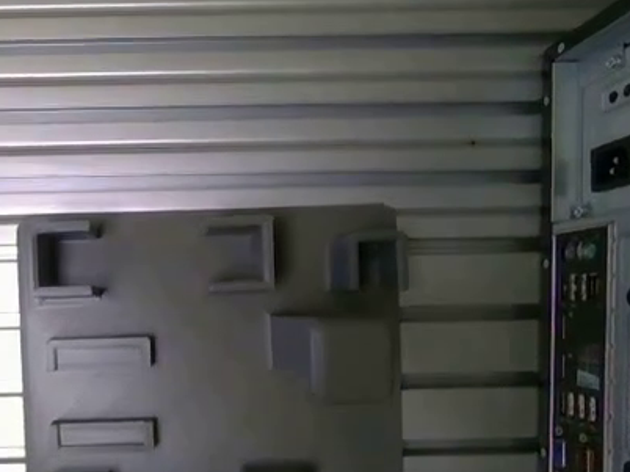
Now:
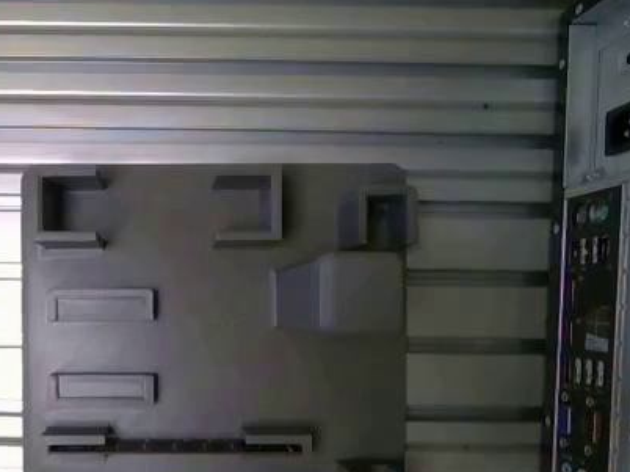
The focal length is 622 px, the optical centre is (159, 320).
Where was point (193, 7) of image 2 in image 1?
[180, 54]
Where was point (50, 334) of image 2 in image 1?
[50, 384]
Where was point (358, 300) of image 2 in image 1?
[348, 369]
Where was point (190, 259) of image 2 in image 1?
[185, 305]
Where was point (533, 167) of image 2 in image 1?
[521, 201]
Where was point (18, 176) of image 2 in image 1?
[13, 227]
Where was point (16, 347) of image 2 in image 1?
[17, 395]
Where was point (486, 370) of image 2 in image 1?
[481, 404]
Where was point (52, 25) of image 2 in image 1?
[42, 77]
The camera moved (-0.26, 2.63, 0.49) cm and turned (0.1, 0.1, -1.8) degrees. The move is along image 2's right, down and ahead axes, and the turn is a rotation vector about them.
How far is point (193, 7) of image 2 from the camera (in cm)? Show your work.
Same point in image 1: (180, 54)
Lens distortion: small
Without the rotation = (180, 54) rotated by (-0.1, -0.1, 1.8) degrees = (187, 56)
Parallax in y = 56 − 7 = 49 px
Pixels from centre = 56 − 320 = -264 px
Depth = (focal length × move down − pixels from centre × move ahead) / parallax = (622 × 2.63 − (-264) × 0.49) / 49 = (1635.86 − (-129.36)) / 49 = 1765.22 / 49 = 36.0 cm
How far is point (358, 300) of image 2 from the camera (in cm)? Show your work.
Same point in image 1: (348, 369)
Lens distortion: small
Without the rotation = (348, 369) rotated by (-0.1, -0.1, 1.8) degrees = (345, 376)
Parallax in y = 376 − 300 = 76 px
Pixels from centre = 376 − 320 = 56 px
Depth = (focal length × move down − pixels from centre × move ahead) / parallax = (622 × 2.63 − 56 × 0.49) / 76 = (1635.86 − 27.44) / 76 = 1608.42 / 76 = 21.2 cm
